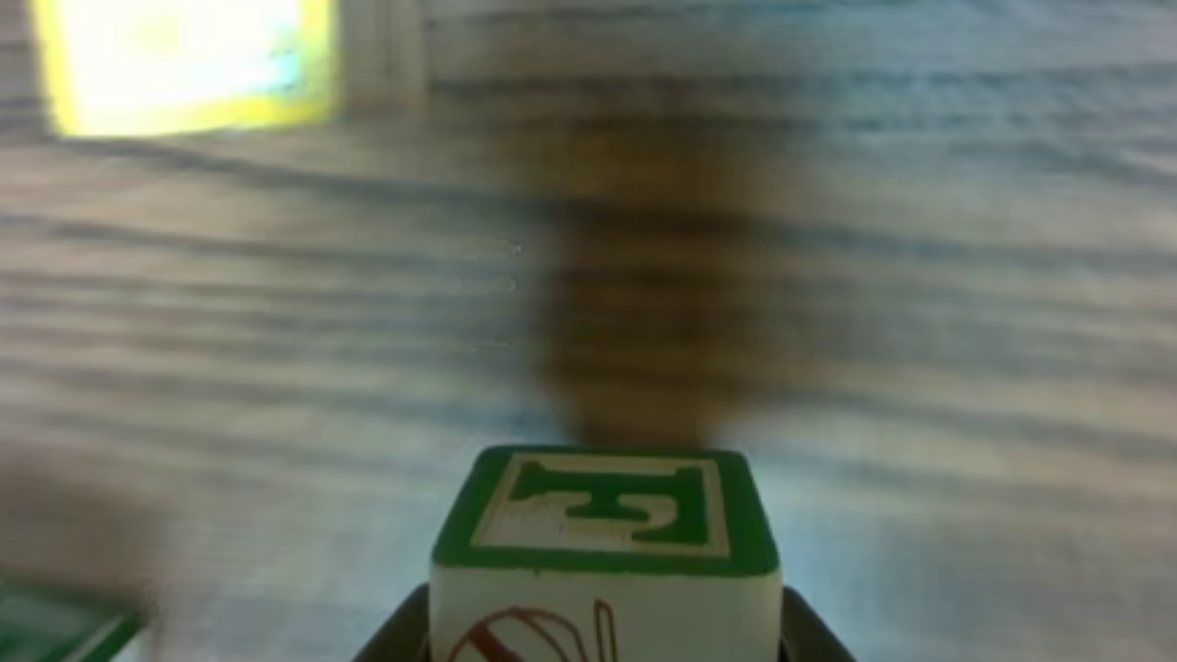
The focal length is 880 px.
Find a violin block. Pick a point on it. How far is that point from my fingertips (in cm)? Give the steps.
Where the fingertips would meet: pixel (600, 637), depth ≈ 9.5 cm
Violin block: pixel (606, 579), depth ≈ 7.7 cm
Forward = object depth - fingertip depth = 7.7 - 9.5 = -1.8 cm
Right of the fingertips ≈ 0.1 cm
Down from the fingertips ≈ -1.2 cm
Straight-line distance = √(forward² + right² + down²) = √((-1.8)² + 0.1² + (-1.2)²) = 2.2 cm
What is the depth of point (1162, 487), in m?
0.117
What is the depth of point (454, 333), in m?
0.121
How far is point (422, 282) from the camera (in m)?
0.120
